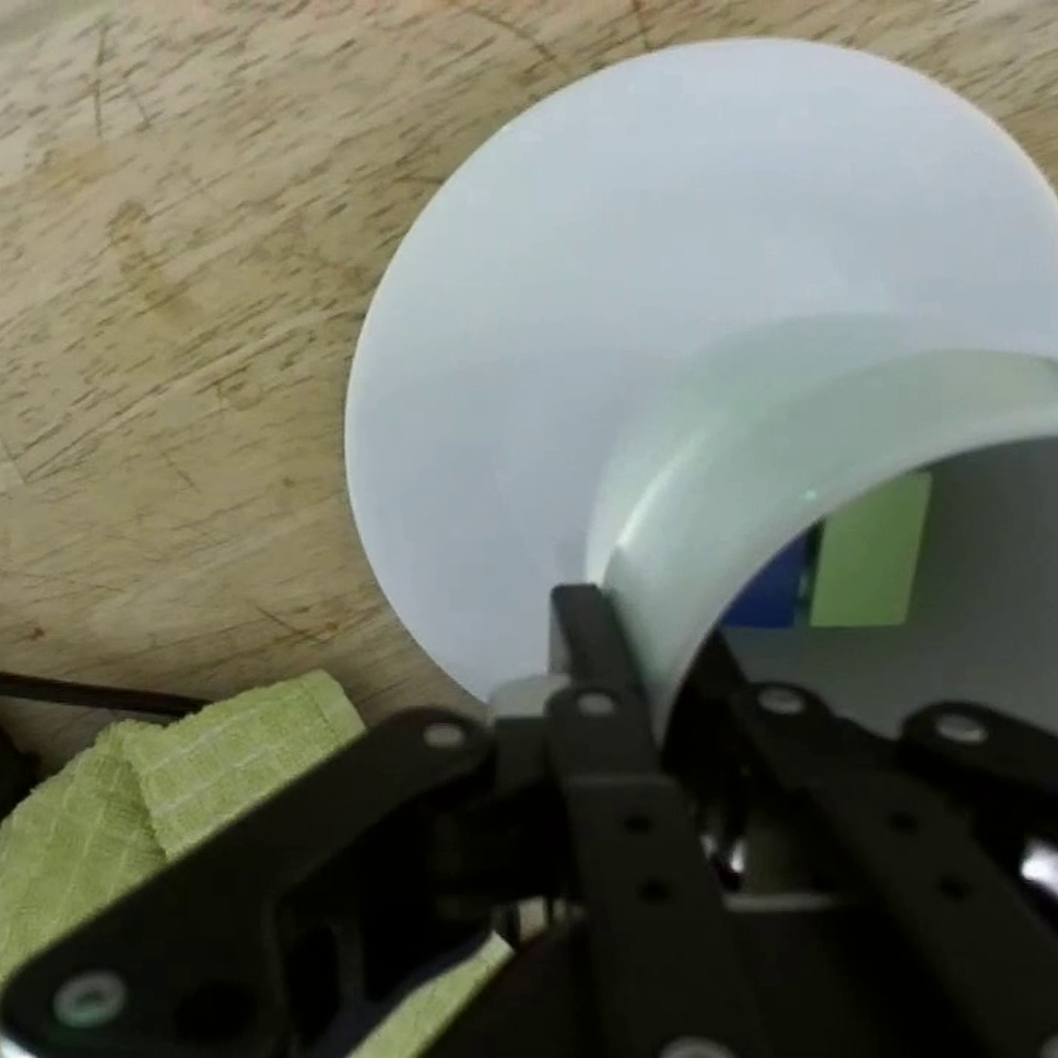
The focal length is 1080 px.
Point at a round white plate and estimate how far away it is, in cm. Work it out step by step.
Location: (748, 185)
Opposite edges: (348, 491), (1004, 132)
Span in the image = sqrt((1004 - 348)**2 + (491 - 132)**2) = 748 px
Physical span ~ 15.6 cm
Distance from the camera = focal length * physical span / span in the image = 1080 * 15.6 / 748 = 22.5 cm
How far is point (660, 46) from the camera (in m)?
0.226
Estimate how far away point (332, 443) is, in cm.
26.2
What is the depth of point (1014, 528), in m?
0.188
